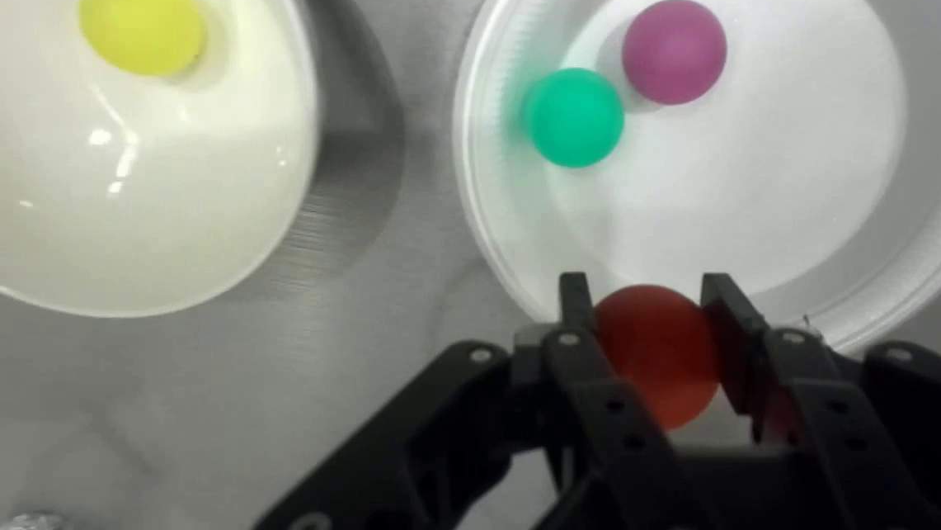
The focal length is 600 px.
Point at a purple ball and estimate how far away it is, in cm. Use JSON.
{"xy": [676, 35], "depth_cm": 21.9}
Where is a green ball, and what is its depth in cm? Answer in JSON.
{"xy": [573, 106], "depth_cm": 24.1}
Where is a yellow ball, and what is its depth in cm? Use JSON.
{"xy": [141, 15], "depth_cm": 22.6}
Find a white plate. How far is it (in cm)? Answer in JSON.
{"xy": [815, 184], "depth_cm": 28.1}
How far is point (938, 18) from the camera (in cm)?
24.5
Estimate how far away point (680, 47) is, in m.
0.219
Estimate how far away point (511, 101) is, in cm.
25.9
